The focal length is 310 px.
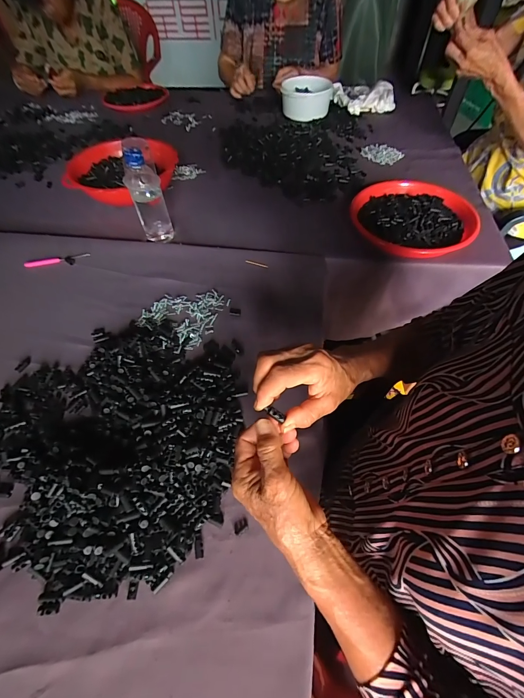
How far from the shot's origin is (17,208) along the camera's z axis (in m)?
0.796

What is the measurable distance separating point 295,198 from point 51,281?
57.3 cm

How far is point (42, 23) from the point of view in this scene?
132.9 cm

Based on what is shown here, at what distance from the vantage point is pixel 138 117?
3.552ft

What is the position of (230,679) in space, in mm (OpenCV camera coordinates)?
(-29, 308, 285)

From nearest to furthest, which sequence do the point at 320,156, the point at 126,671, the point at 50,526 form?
the point at 126,671 < the point at 50,526 < the point at 320,156

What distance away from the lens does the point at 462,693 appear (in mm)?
221

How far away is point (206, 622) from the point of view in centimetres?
30.8

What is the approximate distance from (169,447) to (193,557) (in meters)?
0.119

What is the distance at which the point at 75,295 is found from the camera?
580mm

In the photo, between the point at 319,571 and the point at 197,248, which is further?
the point at 197,248

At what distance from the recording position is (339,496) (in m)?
0.392

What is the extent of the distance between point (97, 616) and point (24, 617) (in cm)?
7.3

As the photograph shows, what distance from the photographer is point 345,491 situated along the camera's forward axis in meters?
0.389

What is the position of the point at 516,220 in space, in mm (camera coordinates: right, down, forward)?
(616, -311, 755)

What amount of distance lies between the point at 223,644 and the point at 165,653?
0.056 metres

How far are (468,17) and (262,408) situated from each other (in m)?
0.910

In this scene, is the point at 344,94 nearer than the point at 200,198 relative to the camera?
No

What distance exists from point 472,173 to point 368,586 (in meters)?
1.038

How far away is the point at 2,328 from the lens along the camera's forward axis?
532 millimetres

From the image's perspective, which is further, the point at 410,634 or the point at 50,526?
the point at 50,526

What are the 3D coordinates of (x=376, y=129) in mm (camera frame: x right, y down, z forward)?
(357, -677, 979)

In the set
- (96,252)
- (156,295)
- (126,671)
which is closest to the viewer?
(126,671)
